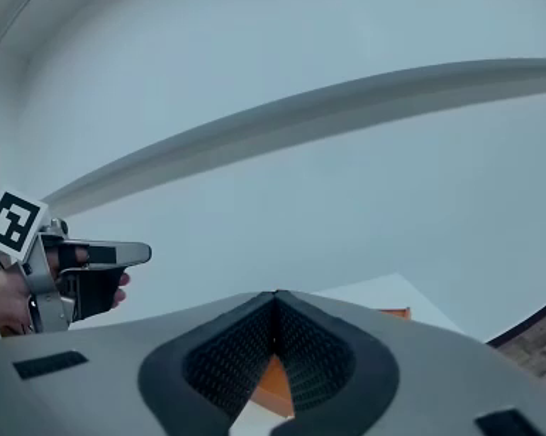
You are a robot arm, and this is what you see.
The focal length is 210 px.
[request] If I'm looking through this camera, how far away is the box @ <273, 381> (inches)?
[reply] It's about 15.0 inches away.
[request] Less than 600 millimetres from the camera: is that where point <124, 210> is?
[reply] no
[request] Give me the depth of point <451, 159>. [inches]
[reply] About 30.4 inches.
